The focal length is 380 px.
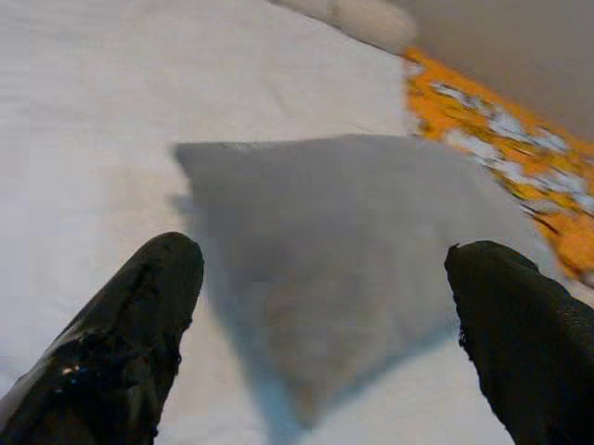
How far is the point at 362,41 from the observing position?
3.428ft

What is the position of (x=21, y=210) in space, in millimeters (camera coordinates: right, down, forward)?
(-246, -8, 337)

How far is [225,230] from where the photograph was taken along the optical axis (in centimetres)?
30.0

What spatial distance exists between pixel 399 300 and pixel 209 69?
0.53m

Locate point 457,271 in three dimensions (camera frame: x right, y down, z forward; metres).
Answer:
(0.042, 0.014, 0.099)

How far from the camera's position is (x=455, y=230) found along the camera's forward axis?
13.04 inches

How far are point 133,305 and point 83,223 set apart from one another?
1.085ft

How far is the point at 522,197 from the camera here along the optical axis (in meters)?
0.66

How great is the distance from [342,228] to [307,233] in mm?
27

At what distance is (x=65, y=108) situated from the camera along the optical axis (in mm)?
440

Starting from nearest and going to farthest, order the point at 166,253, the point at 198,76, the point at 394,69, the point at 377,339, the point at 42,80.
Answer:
1. the point at 166,253
2. the point at 377,339
3. the point at 42,80
4. the point at 198,76
5. the point at 394,69

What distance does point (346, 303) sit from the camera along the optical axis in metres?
0.26

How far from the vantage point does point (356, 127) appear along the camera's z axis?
69.7 cm

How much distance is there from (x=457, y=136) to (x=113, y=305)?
0.86m

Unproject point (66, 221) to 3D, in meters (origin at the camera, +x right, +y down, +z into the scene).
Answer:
(-0.212, 0.001, 0.346)

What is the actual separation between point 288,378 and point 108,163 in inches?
11.97

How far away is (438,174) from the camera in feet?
1.21

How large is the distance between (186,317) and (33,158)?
15.09 inches

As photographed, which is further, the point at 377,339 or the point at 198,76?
the point at 198,76

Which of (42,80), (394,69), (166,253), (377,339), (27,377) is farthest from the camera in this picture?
(394,69)

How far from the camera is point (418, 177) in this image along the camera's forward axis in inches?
13.71

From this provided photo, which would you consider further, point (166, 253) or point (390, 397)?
point (390, 397)

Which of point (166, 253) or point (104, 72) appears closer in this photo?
point (166, 253)
